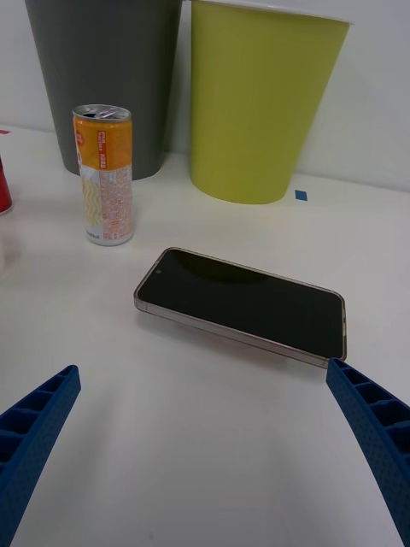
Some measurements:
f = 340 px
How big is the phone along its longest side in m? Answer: 0.162 m
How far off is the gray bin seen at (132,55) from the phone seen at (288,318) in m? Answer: 0.361 m
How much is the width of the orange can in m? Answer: 0.048 m
